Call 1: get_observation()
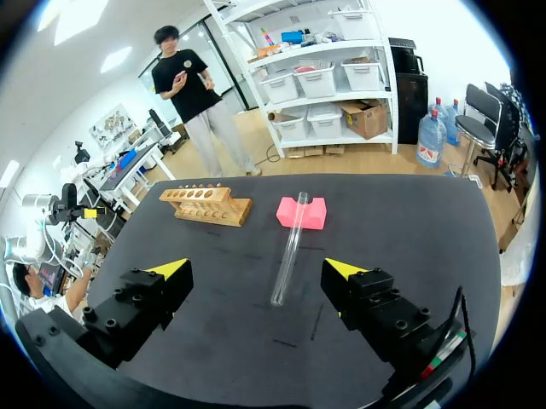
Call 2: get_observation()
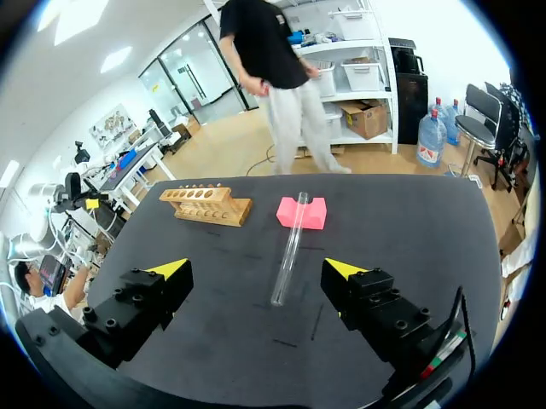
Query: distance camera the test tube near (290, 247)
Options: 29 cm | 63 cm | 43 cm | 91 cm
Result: 29 cm
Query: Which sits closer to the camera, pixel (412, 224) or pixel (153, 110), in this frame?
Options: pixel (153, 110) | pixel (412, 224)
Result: pixel (412, 224)
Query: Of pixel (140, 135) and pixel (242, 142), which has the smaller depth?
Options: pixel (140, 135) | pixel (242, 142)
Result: pixel (242, 142)
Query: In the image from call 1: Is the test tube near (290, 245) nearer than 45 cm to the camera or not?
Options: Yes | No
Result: Yes
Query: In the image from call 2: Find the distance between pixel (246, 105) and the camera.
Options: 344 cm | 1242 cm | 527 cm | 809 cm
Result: 344 cm
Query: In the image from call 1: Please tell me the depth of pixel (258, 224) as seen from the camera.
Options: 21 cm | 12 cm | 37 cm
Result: 37 cm
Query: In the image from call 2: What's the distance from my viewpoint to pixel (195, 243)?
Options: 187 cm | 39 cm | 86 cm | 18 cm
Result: 39 cm
